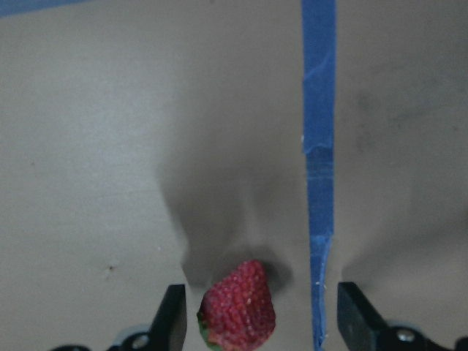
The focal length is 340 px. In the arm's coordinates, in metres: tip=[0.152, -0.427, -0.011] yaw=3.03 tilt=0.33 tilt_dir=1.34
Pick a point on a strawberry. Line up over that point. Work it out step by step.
Strawberry: at (236, 314)
Spot straight below the gripper: (260, 298)
Offset right in the picture ≈ -0.010 m
Offset up in the picture ≈ 0.018 m, after correcting for the viewing angle (in raw pixels, the point is below the landing spot)
Picture right, in the arm's axes = (cos(yaw), sin(yaw)) = (cos(3.03), sin(3.03)) = (-0.994, 0.111)
Picture up, in the arm's axes = (-sin(yaw), cos(yaw)) = (-0.111, -0.994)
Move = offset right * picture right + offset up * picture up = -0.010 * (-0.994, 0.111) + 0.018 * (-0.111, -0.994) = (0.008, -0.019) m
Target = tip + move = (0.152, -0.427) + (0.008, -0.019) = (0.160, -0.446) m
Distance to move = sqrt(0.008^2 + (-0.019)^2) = 0.021 m
Already lined up (within 0.02 m)? 0.021 >= 0.02, so no
